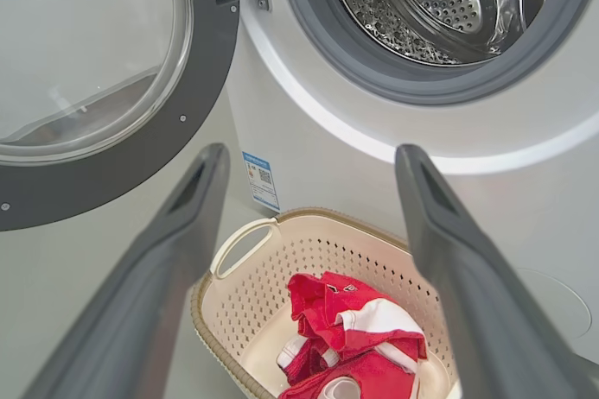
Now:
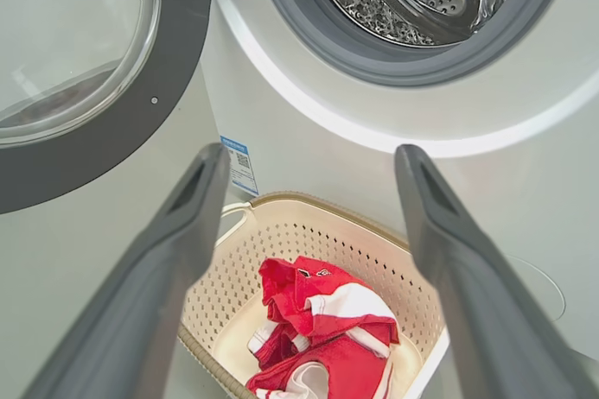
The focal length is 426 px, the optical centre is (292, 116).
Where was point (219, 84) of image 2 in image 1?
[244, 102]
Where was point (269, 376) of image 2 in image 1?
[299, 391]
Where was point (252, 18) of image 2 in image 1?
[278, 39]
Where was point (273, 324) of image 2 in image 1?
[303, 339]
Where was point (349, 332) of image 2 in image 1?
[378, 348]
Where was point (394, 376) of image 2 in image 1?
[422, 391]
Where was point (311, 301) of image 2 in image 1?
[342, 317]
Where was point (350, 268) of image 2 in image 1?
[375, 283]
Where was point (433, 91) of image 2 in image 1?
[458, 109]
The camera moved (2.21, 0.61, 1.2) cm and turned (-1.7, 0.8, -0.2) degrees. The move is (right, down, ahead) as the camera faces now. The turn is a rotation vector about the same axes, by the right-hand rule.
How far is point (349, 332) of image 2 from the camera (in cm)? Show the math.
Same point in image 1: (378, 348)
Lens distortion: small
Corrected for the turn = (378, 348) rotated by (1.7, -0.8, 0.2) degrees = (370, 332)
Shift in x = 370 - 349 = 21 px
Pixels from centre = 370 - 292 = 78 px
Depth = (focal length × move right - pixels from centre × move ahead) / shift = (426 × 2.21 - 78 × 1.2) / 21 = (941.46 - 93.6) / 21 = 847.86 / 21 = 40.4 cm
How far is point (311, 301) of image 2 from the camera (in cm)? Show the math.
Same point in image 1: (342, 317)
Lens distortion: small
Corrected for the turn = (342, 317) rotated by (1.7, -0.8, 0.2) degrees = (335, 302)
Shift in x = 335 - 311 = 24 px
Pixels from centre = 335 - 292 = 43 px
Depth = (focal length × move right - pixels from centre × move ahead) / shift = (426 × 2.21 - 43 × 1.2) / 24 = (941.46 - 51.6) / 24 = 889.86 / 24 = 37.1 cm
